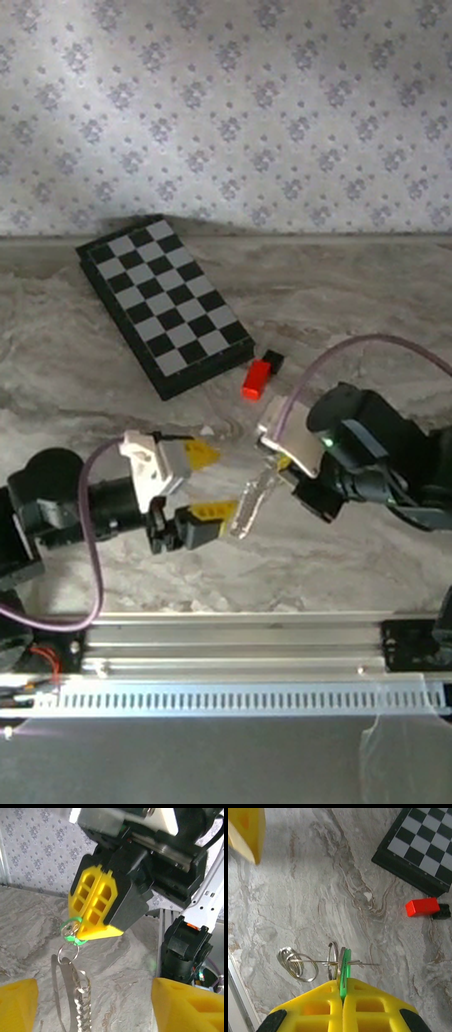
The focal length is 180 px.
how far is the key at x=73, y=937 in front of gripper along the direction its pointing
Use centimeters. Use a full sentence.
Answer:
In the pointing direction, the distance still to close between the jaws and the key at x=73, y=937 is 6.7 cm.
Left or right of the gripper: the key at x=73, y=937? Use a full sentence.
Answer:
Relative to my fingers, the key at x=73, y=937 is on my left.
